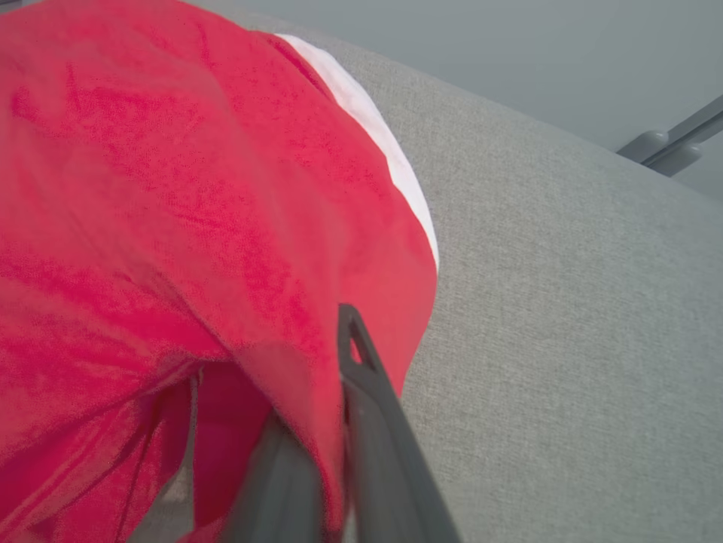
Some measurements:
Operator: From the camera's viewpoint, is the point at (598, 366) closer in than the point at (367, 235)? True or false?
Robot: false
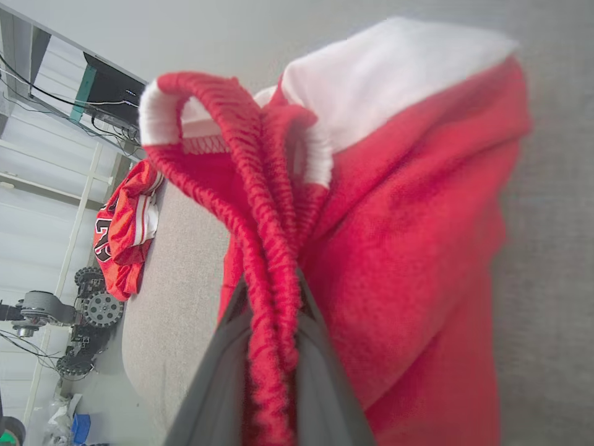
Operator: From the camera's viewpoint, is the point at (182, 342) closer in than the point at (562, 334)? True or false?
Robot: false
